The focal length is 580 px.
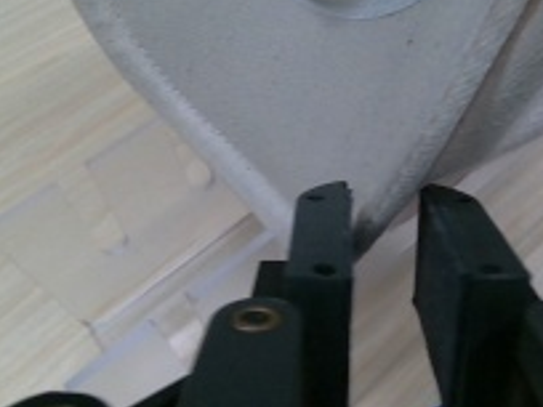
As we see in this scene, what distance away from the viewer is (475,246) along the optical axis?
8.6 centimetres

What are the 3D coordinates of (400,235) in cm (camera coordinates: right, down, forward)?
(5.1, 1.3, 22.3)

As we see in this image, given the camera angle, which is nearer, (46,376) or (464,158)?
(464,158)

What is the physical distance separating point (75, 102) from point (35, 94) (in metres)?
0.028

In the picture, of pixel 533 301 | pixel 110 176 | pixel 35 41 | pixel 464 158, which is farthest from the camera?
pixel 35 41

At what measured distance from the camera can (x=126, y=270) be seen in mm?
231

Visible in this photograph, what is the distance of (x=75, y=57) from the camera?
350 mm

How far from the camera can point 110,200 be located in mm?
208

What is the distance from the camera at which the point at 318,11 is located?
16.4 centimetres

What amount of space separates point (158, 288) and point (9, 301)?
0.215 feet

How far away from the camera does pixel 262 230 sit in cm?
24.3

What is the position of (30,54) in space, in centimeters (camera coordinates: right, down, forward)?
(-13.9, -8.7, 36.2)

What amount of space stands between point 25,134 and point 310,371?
27.3cm

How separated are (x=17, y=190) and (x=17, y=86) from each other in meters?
0.081

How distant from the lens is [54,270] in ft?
0.682

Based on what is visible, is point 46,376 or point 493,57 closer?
point 493,57

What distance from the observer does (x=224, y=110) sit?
17.5 centimetres

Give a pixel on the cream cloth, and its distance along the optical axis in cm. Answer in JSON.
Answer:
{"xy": [315, 86], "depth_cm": 16.1}
